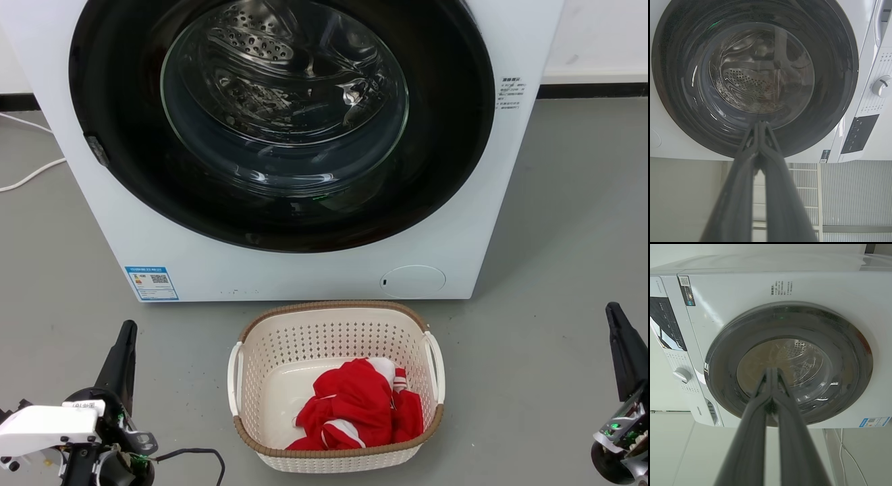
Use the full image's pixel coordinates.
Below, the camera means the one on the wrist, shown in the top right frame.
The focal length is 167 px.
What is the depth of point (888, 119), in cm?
52.6
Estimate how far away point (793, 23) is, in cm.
34.6
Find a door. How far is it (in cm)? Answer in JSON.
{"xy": [676, 84], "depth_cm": 42.2}
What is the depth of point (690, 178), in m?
1.083
